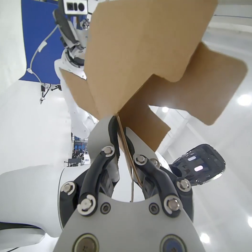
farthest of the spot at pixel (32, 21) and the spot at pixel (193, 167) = the spot at pixel (32, 21)
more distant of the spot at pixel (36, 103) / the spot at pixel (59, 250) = the spot at pixel (36, 103)
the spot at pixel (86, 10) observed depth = 28.2 cm
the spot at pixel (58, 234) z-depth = 30.3 cm
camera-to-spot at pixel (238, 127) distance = 340.6 cm
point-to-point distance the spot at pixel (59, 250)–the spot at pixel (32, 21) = 124.6 cm
